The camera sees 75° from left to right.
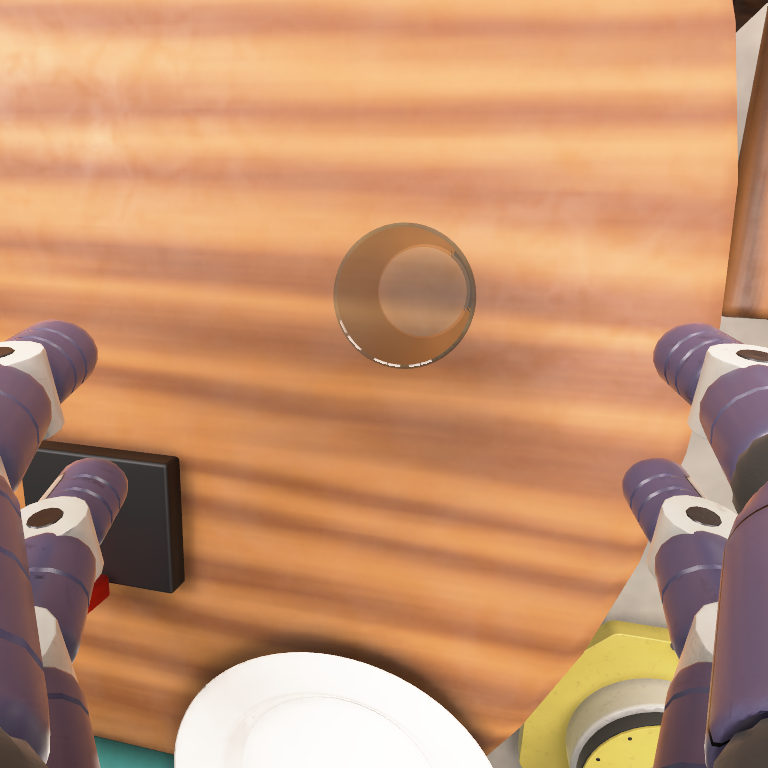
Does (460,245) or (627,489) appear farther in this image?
(460,245)

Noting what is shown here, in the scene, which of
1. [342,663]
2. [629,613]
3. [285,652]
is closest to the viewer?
[342,663]

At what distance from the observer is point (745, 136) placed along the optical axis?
52.6 centimetres

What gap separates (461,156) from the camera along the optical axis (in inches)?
12.04

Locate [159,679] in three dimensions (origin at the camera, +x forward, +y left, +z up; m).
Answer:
(0.440, 0.196, -0.259)

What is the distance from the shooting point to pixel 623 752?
101.9 cm

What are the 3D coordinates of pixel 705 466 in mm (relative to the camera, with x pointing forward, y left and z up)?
(1027, -657, -169)

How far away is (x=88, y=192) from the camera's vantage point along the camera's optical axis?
1.171 ft

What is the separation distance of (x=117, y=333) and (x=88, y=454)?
0.096m

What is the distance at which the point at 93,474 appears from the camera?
0.197 meters

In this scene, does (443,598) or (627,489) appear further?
(443,598)

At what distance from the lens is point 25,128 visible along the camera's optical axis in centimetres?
35.6

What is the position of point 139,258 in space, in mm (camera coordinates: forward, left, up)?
(360, 175, 90)

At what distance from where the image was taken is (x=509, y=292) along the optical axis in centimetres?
31.7

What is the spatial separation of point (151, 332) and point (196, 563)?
0.616ft

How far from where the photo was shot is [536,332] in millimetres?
319

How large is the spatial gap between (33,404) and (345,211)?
235mm

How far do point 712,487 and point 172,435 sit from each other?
1.072 m

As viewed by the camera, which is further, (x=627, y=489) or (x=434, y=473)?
(x=434, y=473)

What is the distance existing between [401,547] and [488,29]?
337 millimetres

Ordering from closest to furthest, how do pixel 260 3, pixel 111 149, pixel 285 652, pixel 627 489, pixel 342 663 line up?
pixel 627 489
pixel 260 3
pixel 111 149
pixel 342 663
pixel 285 652

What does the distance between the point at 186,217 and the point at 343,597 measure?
30.1 cm

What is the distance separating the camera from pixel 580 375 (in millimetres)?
319
